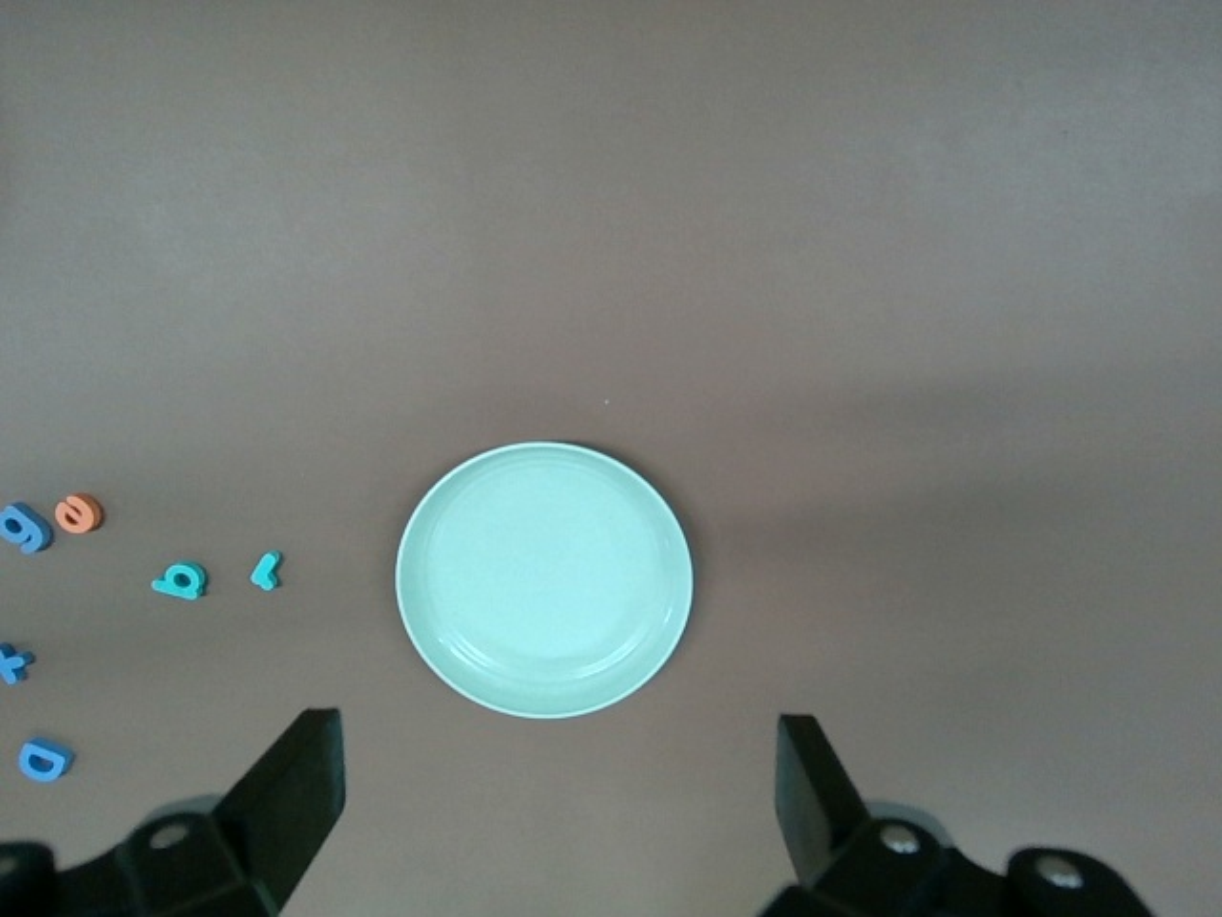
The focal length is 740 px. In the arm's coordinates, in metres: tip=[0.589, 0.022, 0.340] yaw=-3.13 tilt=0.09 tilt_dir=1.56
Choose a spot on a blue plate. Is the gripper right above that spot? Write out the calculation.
Blue plate: pixel (545, 568)
Going straight down, the gripper lands at: (594, 453)
Offset right in the image ≈ -0.036 m
Offset up in the image ≈ -0.086 m
Image right, in the arm's axes = (cos(yaw), sin(yaw)) = (cos(-3.13), sin(-3.13)) = (-1.000, -0.012)
Image up, in the arm's axes = (-sin(yaw), cos(yaw)) = (0.012, -1.000)
Move = offset right × image right + offset up × image up = -0.036 × (-1.000, -0.012) + (-0.086) × (0.012, -1.000) = (0.035, 0.086) m
New position = tip + move = (0.589, 0.022) + (0.035, 0.086) = (0.624, 0.108) m
Distance to move = √(0.035² + 0.086²) = 0.093 m
Lined up (within 0.02 m)? 0.093 ≥ 0.02, so no
